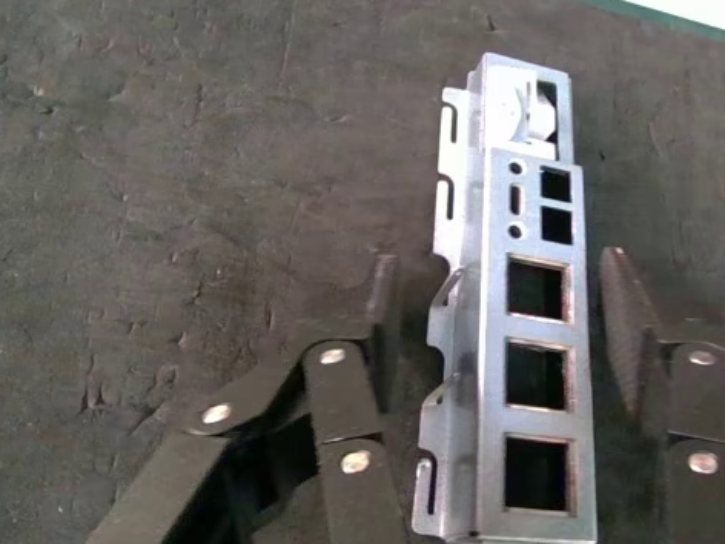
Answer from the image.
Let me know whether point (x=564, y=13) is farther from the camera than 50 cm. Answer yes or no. No
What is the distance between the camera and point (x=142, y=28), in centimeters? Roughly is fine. 18 cm
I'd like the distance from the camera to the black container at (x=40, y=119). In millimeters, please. 169 mm
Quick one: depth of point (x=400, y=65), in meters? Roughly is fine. 0.19 m
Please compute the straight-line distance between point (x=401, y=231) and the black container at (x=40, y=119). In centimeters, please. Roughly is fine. 9 cm
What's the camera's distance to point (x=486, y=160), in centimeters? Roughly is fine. 16 cm
